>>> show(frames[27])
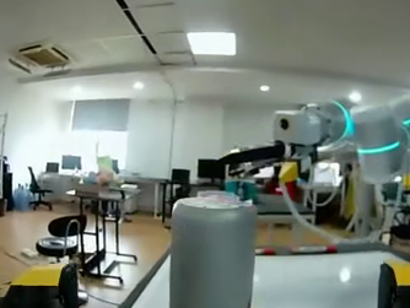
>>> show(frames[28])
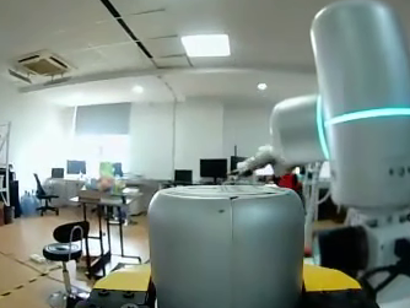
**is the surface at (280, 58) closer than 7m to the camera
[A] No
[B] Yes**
[B]

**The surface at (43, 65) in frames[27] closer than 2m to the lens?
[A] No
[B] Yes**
[A]

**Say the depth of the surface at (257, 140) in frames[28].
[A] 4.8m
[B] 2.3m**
[A]

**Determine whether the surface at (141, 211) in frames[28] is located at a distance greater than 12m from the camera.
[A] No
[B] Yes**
[A]

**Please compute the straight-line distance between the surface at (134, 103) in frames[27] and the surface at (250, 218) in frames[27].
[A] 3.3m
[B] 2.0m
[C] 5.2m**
[C]

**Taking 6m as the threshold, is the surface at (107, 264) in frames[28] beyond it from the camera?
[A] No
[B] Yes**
[A]

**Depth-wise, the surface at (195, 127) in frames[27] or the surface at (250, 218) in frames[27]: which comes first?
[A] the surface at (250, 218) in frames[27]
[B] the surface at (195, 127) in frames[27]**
[A]

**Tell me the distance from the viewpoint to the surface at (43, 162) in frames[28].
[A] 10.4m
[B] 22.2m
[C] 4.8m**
[C]

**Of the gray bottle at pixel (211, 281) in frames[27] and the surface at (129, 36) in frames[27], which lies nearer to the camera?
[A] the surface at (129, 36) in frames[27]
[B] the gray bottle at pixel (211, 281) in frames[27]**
[B]

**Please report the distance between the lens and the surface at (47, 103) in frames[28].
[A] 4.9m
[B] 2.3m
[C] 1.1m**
[A]

